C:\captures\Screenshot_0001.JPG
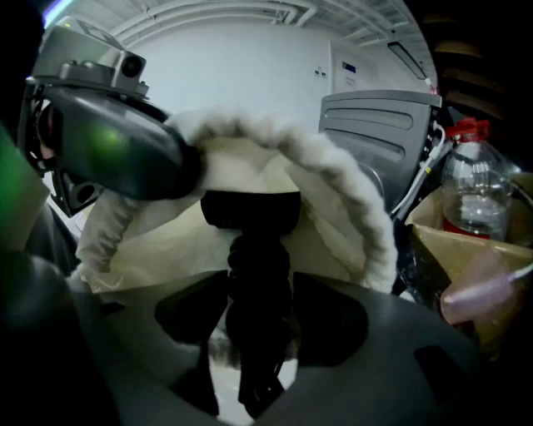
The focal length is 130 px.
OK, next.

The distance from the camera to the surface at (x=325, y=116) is 47 centimetres.
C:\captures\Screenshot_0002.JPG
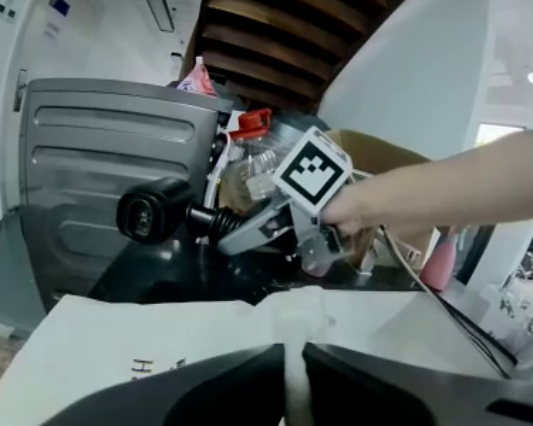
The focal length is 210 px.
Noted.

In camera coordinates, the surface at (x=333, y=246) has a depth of 27 centimetres.
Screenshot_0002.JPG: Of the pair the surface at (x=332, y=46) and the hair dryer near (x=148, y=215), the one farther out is the surface at (x=332, y=46).
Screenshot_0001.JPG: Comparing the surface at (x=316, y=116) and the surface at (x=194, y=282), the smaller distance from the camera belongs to the surface at (x=194, y=282).
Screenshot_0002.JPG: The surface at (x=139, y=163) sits 46 centimetres from the camera.
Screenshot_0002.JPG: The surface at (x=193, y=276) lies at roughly 31 centimetres from the camera.
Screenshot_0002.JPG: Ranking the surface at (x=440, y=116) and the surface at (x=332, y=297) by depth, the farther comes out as the surface at (x=440, y=116).
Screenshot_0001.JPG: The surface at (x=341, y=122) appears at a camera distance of 40 centimetres.
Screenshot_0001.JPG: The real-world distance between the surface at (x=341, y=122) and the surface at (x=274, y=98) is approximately 31 centimetres.
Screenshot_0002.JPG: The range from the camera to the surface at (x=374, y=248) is 44 centimetres.
